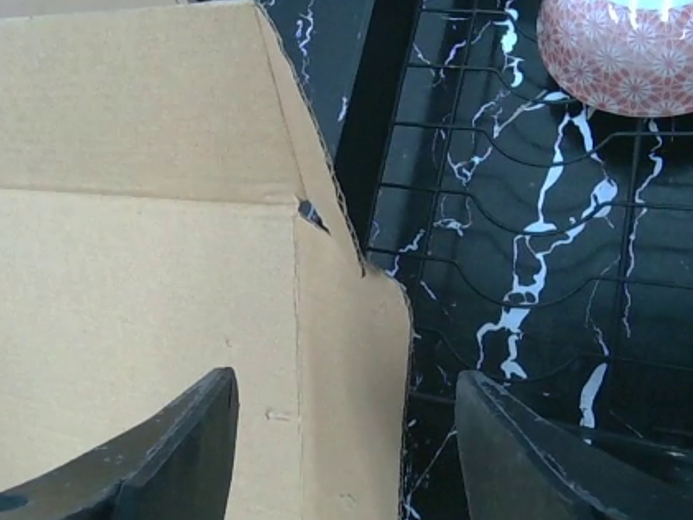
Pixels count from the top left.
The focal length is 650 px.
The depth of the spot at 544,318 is 307 mm.
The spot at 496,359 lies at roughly 309 mm from the camera.
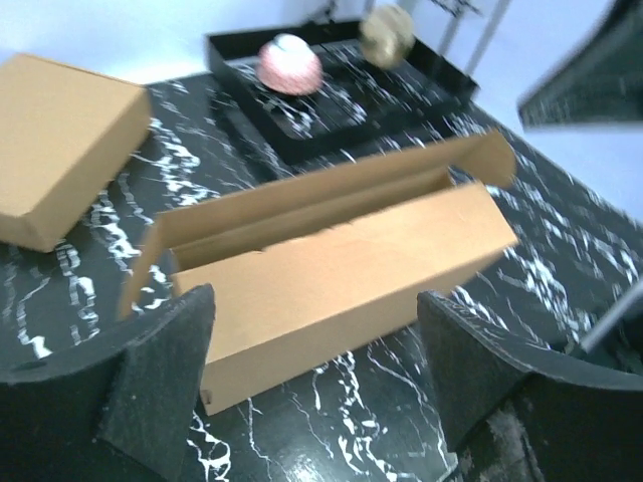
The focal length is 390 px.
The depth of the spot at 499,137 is 297 mm.
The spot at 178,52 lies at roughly 681 mm from the camera.
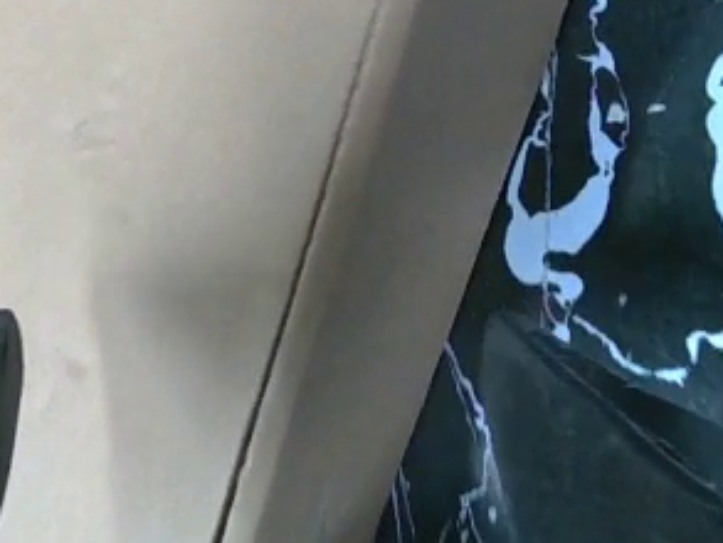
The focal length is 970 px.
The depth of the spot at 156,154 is 153 mm.
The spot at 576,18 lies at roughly 183 mm from the camera.
